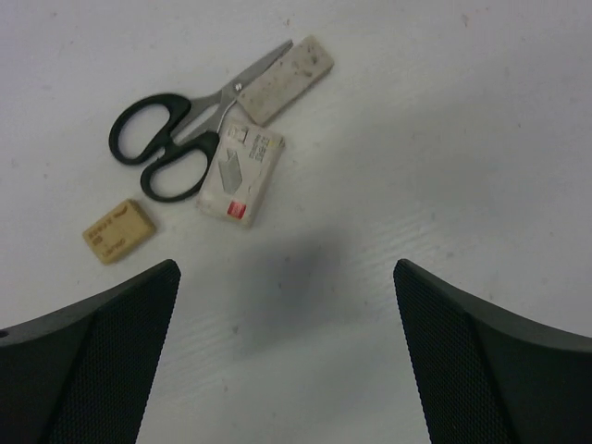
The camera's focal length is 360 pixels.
Could you estimate how far the white staple box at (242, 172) is from the fingertips of the gripper (centimeters)? Round it. Just the number.
7
Where is the tan eraser at (118, 232) left-right relative to the gripper fingers, and how far (centimeters)? Round it. Just the number. Use signs: + is right.
-9
Tell the distance of the fingers tips to the grey speckled eraser at (287, 80). I need it in centimeters. Round it. Just the number.
11
find the forward offset of the tan eraser at (118, 232) from the fingertips along the tool axis
I need it in centimeters. Round it. Just the number.
4
